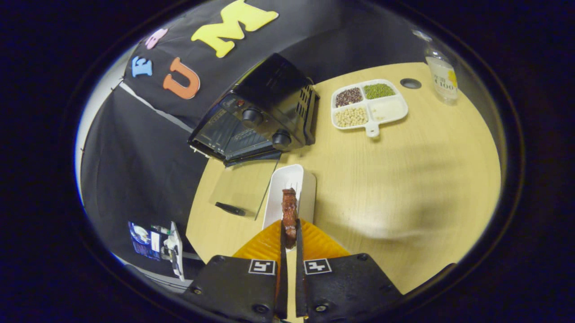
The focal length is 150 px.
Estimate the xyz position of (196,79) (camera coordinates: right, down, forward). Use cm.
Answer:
(-49.8, -50.7, 49.5)

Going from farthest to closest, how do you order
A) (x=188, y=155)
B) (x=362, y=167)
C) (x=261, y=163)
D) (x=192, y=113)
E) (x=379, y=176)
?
1. (x=188, y=155)
2. (x=192, y=113)
3. (x=261, y=163)
4. (x=362, y=167)
5. (x=379, y=176)

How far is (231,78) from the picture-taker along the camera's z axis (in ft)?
1.684

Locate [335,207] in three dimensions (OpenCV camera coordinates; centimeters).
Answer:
(7.1, 8.2, 21.6)

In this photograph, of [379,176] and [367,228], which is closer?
[367,228]

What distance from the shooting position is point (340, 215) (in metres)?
0.205

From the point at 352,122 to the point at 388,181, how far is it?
0.153 meters

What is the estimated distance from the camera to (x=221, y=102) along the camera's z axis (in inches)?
7.83

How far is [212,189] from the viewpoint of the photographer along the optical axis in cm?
55.5

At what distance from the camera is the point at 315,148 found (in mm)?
306

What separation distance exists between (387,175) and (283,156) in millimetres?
241

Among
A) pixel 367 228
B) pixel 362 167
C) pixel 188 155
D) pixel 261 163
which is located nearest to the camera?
pixel 367 228

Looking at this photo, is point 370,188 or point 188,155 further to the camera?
point 188,155

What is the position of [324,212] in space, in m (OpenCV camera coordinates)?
(0.054, 0.093, 0.224)

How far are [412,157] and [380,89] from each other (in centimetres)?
21.1

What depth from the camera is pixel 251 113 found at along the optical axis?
21.2 centimetres

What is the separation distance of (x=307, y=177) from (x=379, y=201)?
124 millimetres

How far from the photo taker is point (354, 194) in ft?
0.684

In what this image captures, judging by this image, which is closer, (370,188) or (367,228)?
(367,228)

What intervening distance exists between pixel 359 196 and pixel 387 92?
0.277 metres

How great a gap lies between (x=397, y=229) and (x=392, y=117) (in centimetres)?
22.3

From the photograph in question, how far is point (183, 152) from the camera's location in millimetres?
869

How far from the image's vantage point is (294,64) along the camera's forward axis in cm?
42.9
